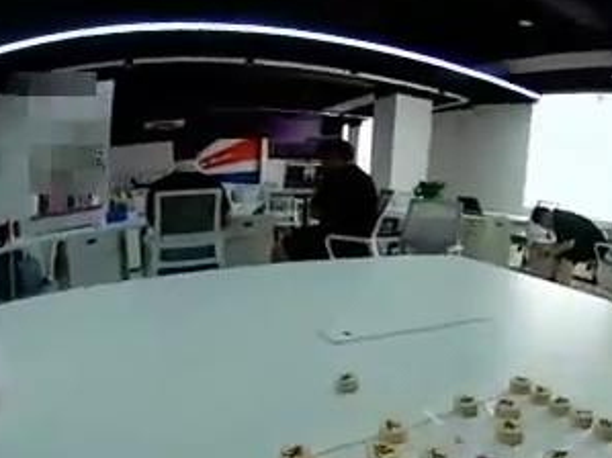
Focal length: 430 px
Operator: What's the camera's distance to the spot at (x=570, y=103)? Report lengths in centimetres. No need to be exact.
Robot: About 449 cm from the camera.
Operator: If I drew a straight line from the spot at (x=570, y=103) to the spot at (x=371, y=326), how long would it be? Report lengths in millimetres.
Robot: Just about 5202 mm.
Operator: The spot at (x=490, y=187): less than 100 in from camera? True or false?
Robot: false
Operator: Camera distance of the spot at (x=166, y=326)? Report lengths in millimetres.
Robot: It's about 666 mm away.
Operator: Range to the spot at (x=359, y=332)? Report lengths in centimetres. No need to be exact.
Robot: The camera is 62 cm from the spot at (x=359, y=332).
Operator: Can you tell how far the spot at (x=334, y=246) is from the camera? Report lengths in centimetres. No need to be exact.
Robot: Around 266 cm.
